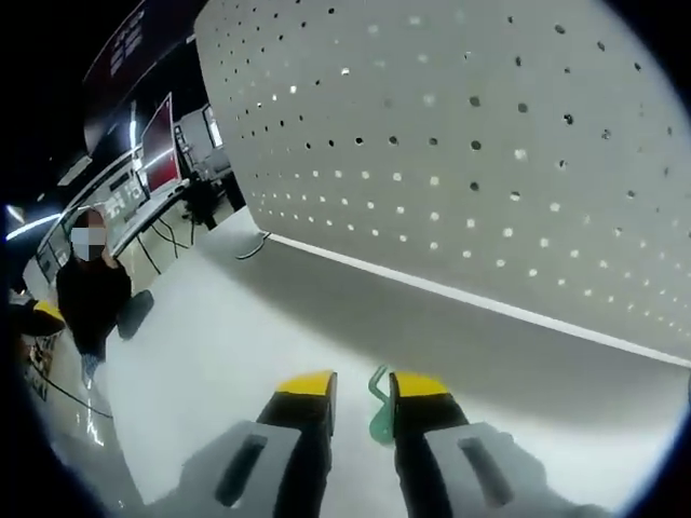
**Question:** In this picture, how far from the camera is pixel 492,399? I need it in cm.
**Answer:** 11.4

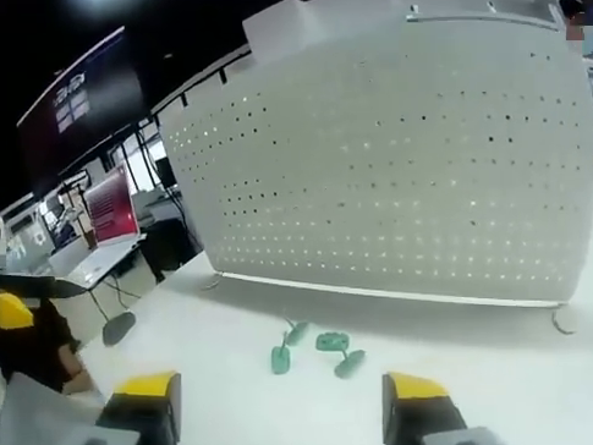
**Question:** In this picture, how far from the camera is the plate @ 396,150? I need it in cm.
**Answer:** 28.4

